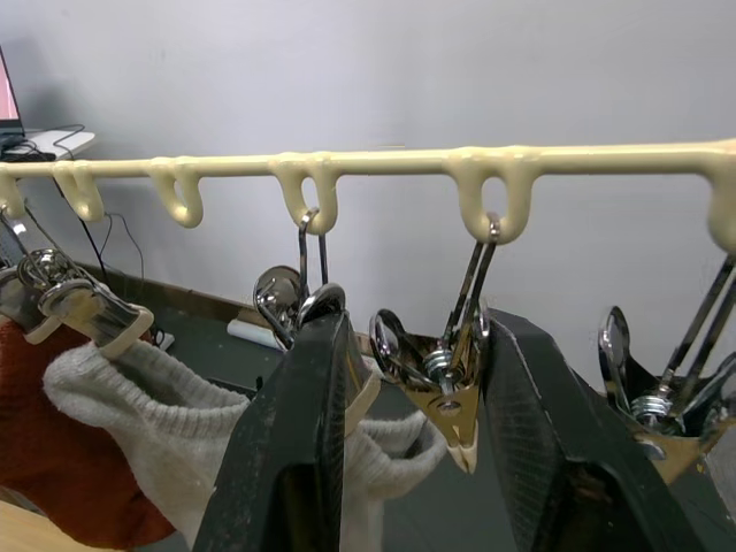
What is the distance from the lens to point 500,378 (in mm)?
85

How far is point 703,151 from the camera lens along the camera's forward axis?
74 millimetres

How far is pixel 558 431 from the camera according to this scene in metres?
0.06

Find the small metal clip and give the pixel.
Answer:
(450, 398)

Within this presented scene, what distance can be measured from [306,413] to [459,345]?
0.130 ft

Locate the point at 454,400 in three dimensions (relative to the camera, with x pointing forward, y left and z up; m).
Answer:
(0.100, -0.019, -0.029)

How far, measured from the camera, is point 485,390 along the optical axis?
3.77 inches

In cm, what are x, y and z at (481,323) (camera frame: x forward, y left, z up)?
(9.5, -2.3, -1.1)

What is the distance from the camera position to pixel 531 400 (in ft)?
0.23

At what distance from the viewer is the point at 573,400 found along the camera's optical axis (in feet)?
0.22

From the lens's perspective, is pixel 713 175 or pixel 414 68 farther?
pixel 414 68

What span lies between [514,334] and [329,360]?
0.03 meters

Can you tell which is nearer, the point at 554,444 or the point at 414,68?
the point at 554,444

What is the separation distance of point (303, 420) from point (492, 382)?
0.04 m

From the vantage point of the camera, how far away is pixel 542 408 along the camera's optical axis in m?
0.07

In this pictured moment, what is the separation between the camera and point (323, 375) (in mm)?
73
